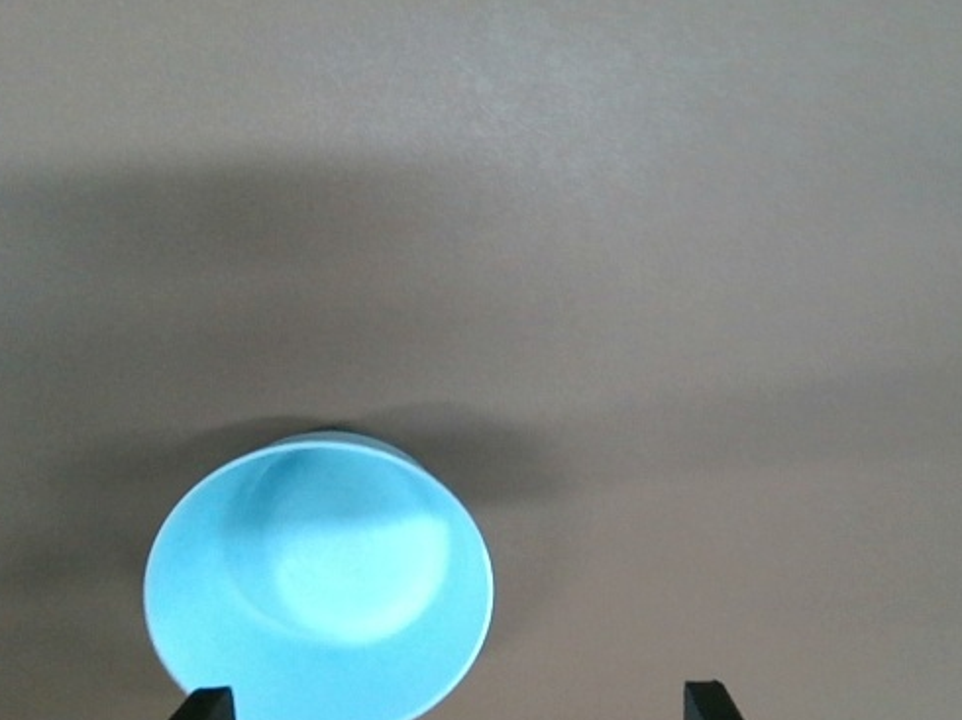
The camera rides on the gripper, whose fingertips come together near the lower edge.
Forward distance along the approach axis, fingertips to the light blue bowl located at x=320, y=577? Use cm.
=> about 14.6 centimetres
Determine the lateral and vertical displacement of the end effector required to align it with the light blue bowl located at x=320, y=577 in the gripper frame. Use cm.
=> left: 6.6 centimetres and down: 2.0 centimetres
